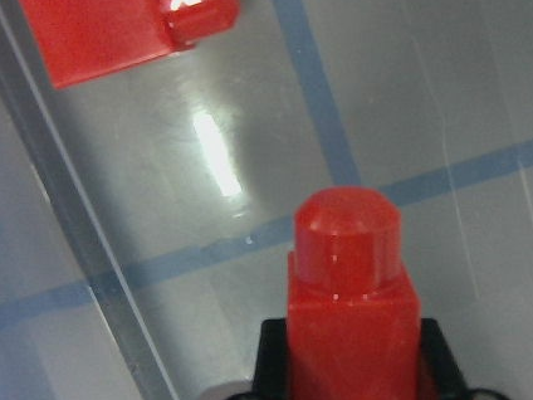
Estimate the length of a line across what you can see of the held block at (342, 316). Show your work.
True size: about 3.0 cm
Opposite edges: (288, 316), (419, 316)
Apparent size = 419 - 288 = 131 px
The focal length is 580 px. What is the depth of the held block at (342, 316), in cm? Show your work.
Distance from the camera = focal length * true size / apparent size = 580 * 3.0 / 131 = 13.3 cm
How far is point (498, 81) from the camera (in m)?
0.201
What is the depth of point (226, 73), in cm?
20.0
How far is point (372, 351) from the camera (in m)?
0.132
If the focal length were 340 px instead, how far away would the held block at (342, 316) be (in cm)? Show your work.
Distance from the camera = focal length * true size / apparent size = 340 * 3.0 / 131 = 7.8 cm
